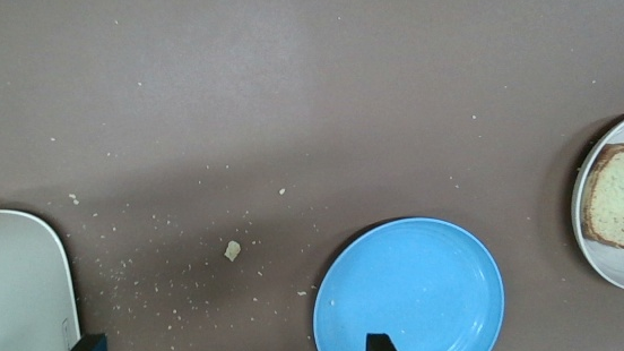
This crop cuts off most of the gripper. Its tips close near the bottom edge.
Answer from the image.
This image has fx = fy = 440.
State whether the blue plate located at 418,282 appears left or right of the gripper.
I'm going with right.

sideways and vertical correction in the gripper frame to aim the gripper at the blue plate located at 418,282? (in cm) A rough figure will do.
Shift 17 cm to the right and 7 cm down.

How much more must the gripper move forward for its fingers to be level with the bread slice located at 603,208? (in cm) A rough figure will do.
Close to 28 cm.

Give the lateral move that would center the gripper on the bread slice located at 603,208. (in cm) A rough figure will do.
35 cm to the right, more or less.

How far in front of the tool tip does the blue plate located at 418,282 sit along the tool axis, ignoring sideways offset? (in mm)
280 mm.

